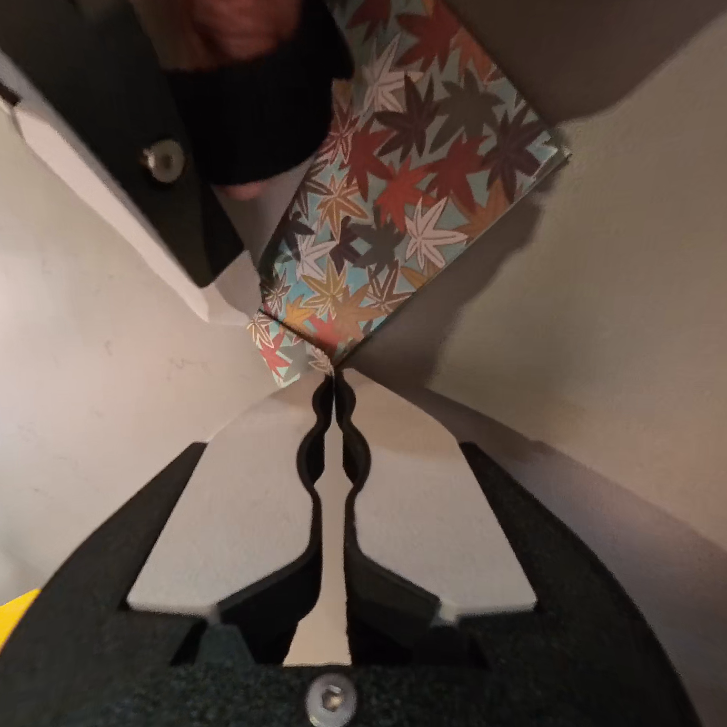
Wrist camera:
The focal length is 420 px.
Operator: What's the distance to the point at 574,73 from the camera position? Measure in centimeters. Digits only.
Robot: 10.2
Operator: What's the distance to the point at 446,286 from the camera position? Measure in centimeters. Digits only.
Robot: 12.4
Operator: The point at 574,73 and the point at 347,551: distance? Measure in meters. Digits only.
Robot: 0.110
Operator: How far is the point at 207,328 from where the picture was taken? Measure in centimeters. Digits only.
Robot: 17.2
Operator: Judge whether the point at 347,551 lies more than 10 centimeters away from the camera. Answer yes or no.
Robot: no
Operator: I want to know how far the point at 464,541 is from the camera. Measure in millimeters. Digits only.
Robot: 71
